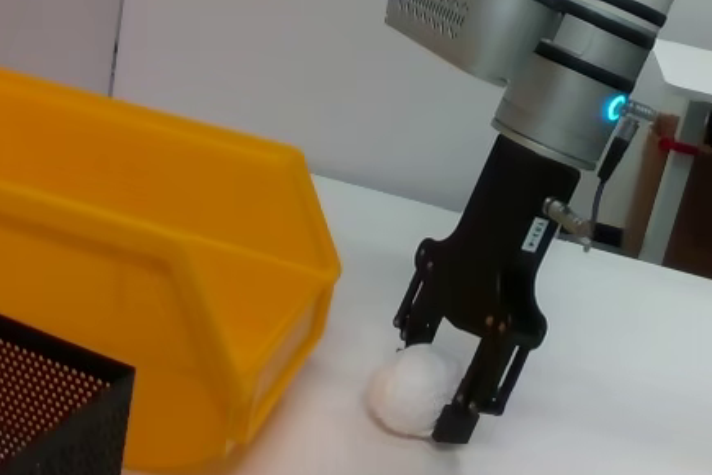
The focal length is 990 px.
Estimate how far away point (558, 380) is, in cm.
60.0
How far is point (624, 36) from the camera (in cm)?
46.4
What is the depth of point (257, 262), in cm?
52.4
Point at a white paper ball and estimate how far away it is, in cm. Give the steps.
Location: (413, 387)
Edges: (388, 429), (433, 349)
Apparent span = sqrt((433 - 388)^2 + (429 - 349)^2) = 92 px
Actual span: about 4.5 cm
Depth = focal length * actual span / apparent span = 990 * 4.5 / 92 = 48.4 cm
